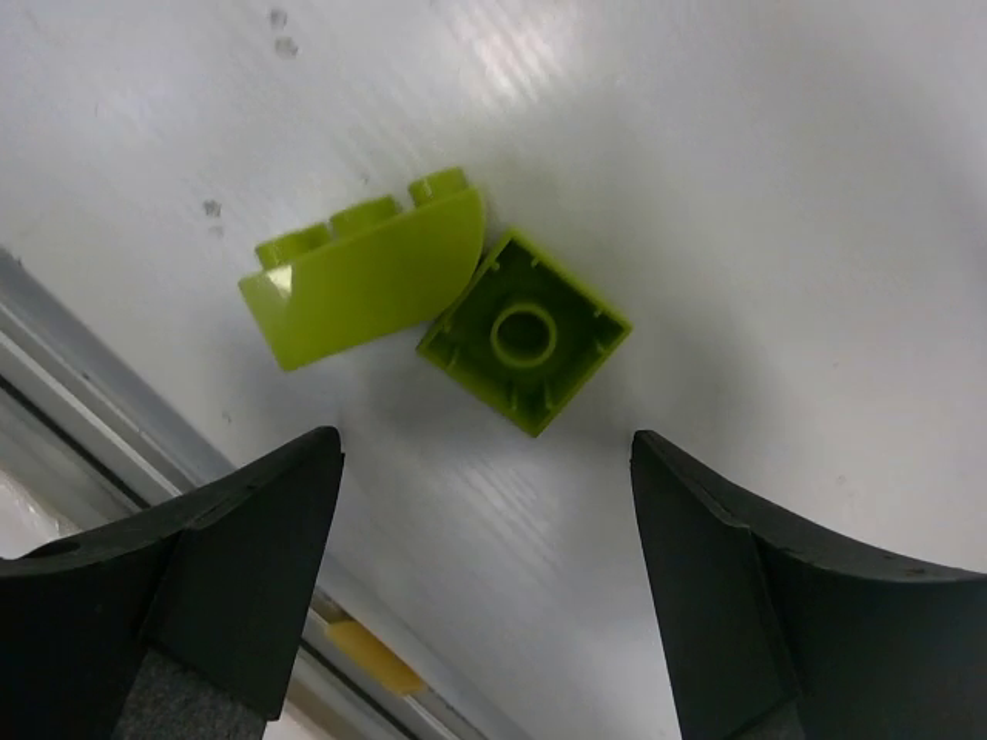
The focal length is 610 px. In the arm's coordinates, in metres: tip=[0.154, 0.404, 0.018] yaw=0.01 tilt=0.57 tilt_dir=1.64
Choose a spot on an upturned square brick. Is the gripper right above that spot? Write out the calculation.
Upturned square brick: pixel (525, 332)
Where the gripper would land: (484, 437)
Gap right in the image: about 0.010 m
Gap up in the image: about 0.032 m
Image right, in the arm's axes = (cos(yaw), sin(yaw)) = (cos(0.01), sin(0.01)) = (1.000, 0.010)
Image up, in the arm's axes = (-sin(yaw), cos(yaw)) = (-0.010, 1.000)
Move = gap right * image right + gap up * image up = 0.010 * (1.000, 0.010) + 0.032 * (-0.010, 1.000) = (0.010, 0.032) m
Target = tip + move = (0.154, 0.404) + (0.010, 0.032) = (0.164, 0.436) m
Length of the move = sqrt(0.010^2 + 0.032^2) = 0.034 m
Lined up (within 0.02 m)? 0.034 >= 0.02, so no
